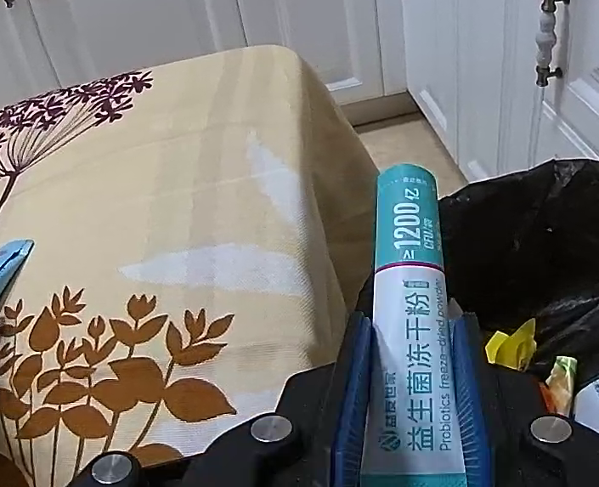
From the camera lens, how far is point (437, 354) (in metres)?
0.110

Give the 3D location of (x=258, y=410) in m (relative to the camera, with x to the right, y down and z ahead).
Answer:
(-0.014, 0.050, 0.152)

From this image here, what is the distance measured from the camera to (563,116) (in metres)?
0.534

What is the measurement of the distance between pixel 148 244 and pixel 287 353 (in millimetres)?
85

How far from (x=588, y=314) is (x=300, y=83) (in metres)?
0.235

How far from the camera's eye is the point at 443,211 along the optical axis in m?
0.295

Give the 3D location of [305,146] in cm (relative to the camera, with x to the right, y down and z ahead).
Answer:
(0.2, -4.5, 24.3)

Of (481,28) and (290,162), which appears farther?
(481,28)

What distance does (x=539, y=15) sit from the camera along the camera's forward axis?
1.693 feet

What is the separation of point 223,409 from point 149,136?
16.9cm

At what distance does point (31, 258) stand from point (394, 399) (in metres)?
0.193

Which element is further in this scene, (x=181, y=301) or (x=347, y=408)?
(x=181, y=301)

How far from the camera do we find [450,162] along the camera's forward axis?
3.589 feet

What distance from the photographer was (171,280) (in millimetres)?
196

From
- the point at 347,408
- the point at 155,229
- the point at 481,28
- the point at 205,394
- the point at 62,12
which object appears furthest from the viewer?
the point at 62,12

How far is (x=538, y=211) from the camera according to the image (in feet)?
1.007

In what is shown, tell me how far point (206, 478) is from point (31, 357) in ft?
0.482

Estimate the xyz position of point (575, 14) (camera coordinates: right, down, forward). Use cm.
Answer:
(27.6, -23.6, 44.6)

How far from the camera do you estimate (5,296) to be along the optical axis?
0.702ft

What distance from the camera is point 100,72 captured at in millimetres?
1062

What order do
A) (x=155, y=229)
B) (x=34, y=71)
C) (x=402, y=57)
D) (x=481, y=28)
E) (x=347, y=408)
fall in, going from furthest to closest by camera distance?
(x=402, y=57)
(x=34, y=71)
(x=481, y=28)
(x=155, y=229)
(x=347, y=408)

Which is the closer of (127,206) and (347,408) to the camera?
(347,408)

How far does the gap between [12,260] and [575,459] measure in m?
0.240
